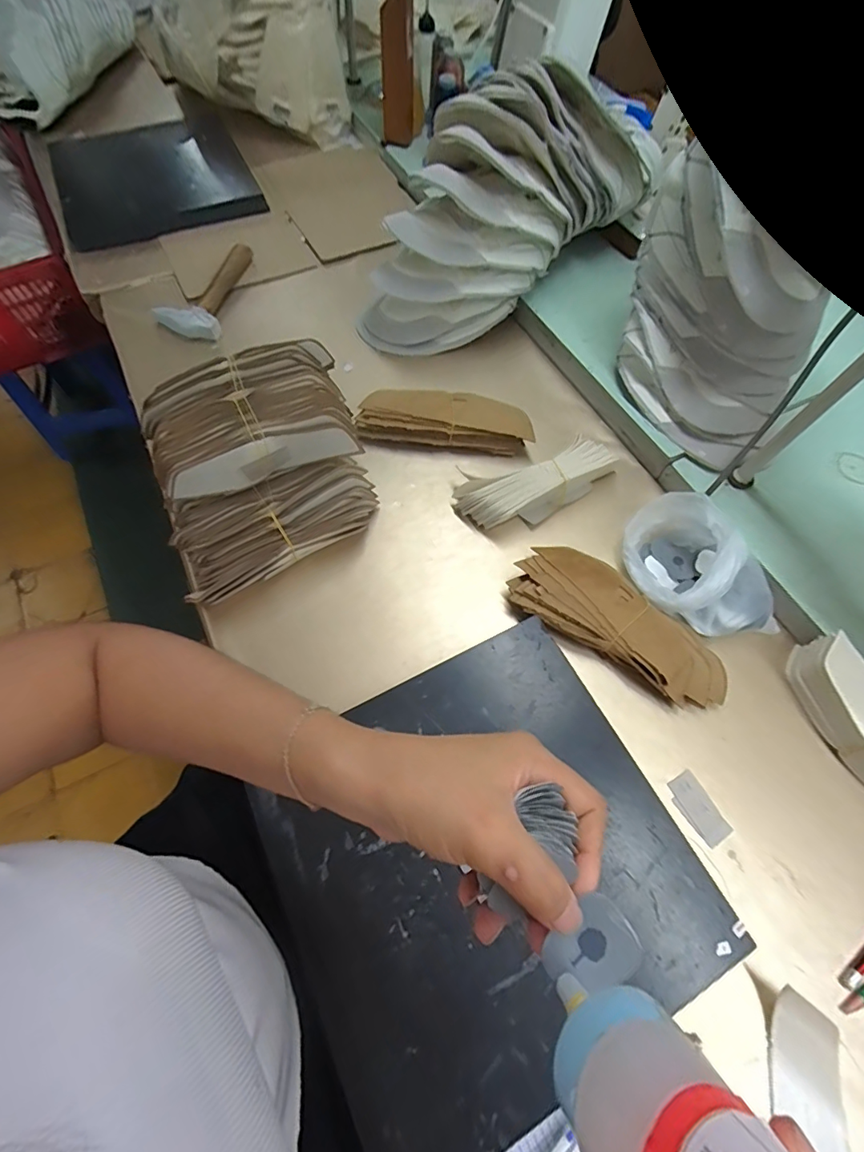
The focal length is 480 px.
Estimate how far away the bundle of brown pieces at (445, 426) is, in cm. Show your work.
Edge pixels: (354, 415), (534, 433)
Real size parallel to the image plane ≈ 22.1 cm
Size in pixels = √((534 − 354)² + (433 − 415)²) = 181 px
Distance from the camera = focal length × real size / size in pixels = 480 × 22.1 / 181 = 58.6 cm
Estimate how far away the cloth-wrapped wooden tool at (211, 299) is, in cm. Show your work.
Edge pixels: (158, 324), (252, 251)
Real size parallel to the image plane ≈ 17.5 cm
Size in pixels = √((252 − 158)² + (324 − 251)²) = 119 px
Distance from the camera = focal length × real size / size in pixels = 480 × 17.5 / 119 = 70.6 cm
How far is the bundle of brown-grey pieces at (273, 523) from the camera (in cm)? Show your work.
Edge pixels: (179, 556), (378, 500)
Real size parallel to the image plane ≈ 21.8 cm
Size in pixels = √((378 − 179)² + (556 − 500)²) = 207 px
Distance from the camera = focal length × real size / size in pixels = 480 × 21.8 / 207 = 50.6 cm
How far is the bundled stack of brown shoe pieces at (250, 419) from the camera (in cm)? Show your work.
Edge pixels: (148, 450), (339, 389)
Real size parallel to the image plane ≈ 20.8 cm
Size in pixels = √((339 − 148)² + (450 − 389)²) = 201 px
Distance from the camera = focal length × real size / size in pixels = 480 × 20.8 / 201 = 49.7 cm
